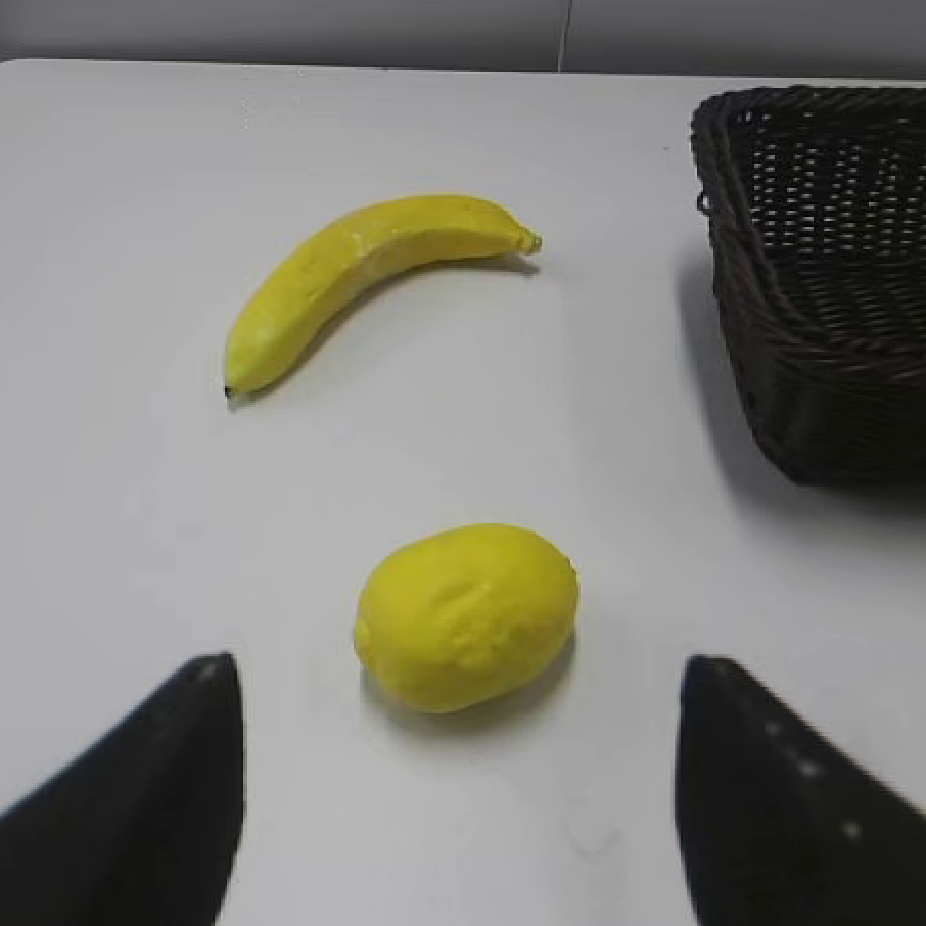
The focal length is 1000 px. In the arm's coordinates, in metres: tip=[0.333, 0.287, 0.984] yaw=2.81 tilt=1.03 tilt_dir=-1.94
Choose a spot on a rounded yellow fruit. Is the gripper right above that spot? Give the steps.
Rounded yellow fruit: pixel (463, 614)
Where the gripper would land: below the image
Offset right in the image ≈ 0.015 m
Offset up in the image ≈ 0.118 m
Image right, in the arm's axes = (cos(yaw), sin(yaw)) = (cos(2.81), sin(2.81)) = (-0.946, 0.326)
Image up, in the arm's axes = (-sin(yaw), cos(yaw)) = (-0.326, -0.946)
Move = offset right · image right + offset up · image up = 0.015 · (-0.946, 0.326) + 0.118 · (-0.326, -0.946) = (-0.053, -0.107) m
Target = tip + move = (0.333, 0.287) + (-0.053, -0.107) = (0.280, 0.180) m
Length of the move = √((-0.053)² + (-0.107)²) = 0.119 m
Lined up (within 0.02 m)? 0.119 ≥ 0.02, so no
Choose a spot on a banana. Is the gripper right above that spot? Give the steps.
Banana: pixel (364, 276)
Where the gripper would land: below the image
Offset right in the image ≈ -0.029 m
Offset up in the image ≈ 0.331 m
Image right, in the arm's axes = (cos(yaw), sin(yaw)) = (cos(2.81), sin(2.81)) = (-0.946, 0.326)
Image up, in the arm's axes = (-sin(yaw), cos(yaw)) = (-0.326, -0.946)
Move = offset right · image right + offset up · image up = -0.029 · (-0.946, 0.326) + 0.331 · (-0.326, -0.946) = (-0.080, -0.323) m
Target = tip + move = (0.333, 0.287) + (-0.080, -0.323) = (0.253, -0.036) m
Length of the move = √((-0.080)² + (-0.323)²) = 0.333 m
Lined up (within 0.02 m)? 0.333 ≥ 0.02, so no
